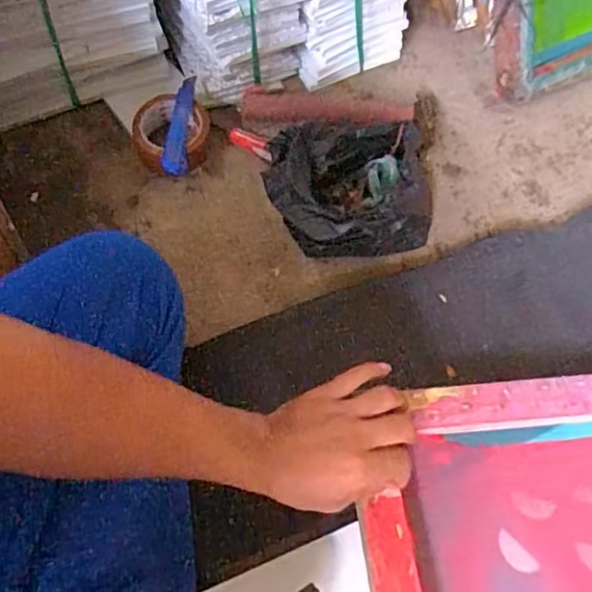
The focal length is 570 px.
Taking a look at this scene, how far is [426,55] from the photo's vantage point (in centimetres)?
81.8

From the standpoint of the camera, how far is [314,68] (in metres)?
0.777

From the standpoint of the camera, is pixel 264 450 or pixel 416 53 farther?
pixel 416 53

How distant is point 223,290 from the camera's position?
674 millimetres

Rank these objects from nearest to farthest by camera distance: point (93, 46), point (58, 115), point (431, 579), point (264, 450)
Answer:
1. point (264, 450)
2. point (431, 579)
3. point (93, 46)
4. point (58, 115)

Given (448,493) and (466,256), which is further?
(466,256)

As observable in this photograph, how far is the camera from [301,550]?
0.572m

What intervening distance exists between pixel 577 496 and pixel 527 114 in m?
0.472

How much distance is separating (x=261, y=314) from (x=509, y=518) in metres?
0.299

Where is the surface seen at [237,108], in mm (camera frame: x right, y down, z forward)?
(-82, -263, 753)

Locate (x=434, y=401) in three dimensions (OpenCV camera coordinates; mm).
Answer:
(128, 93, 591)

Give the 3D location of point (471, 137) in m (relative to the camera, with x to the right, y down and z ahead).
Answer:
(0.235, -0.220, 0.771)

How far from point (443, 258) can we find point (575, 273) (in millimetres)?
142

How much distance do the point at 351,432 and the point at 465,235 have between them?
313mm

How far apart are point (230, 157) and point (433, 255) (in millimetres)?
285

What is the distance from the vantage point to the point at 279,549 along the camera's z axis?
569mm

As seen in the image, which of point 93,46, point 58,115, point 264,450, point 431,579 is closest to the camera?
point 264,450

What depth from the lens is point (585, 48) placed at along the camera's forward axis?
0.790 m

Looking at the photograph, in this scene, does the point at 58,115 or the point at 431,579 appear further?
the point at 58,115

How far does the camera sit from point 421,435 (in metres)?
0.609

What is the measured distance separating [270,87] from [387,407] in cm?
48.3

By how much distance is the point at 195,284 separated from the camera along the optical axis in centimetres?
67.5

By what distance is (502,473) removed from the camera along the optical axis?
1.959 feet
